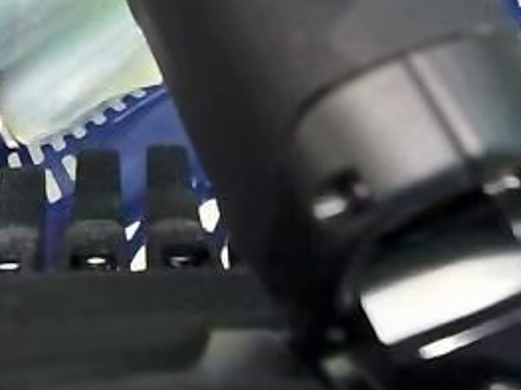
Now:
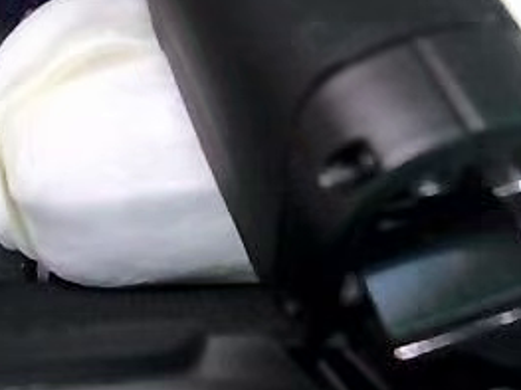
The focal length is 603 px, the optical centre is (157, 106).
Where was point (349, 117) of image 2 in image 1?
moved
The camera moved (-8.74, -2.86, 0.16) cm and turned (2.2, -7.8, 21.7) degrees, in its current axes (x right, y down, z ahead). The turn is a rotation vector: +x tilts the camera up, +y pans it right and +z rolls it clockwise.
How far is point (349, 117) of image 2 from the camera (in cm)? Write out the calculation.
In image 1: it moved, so can't triangulate
Depth ≈ 5.4 cm
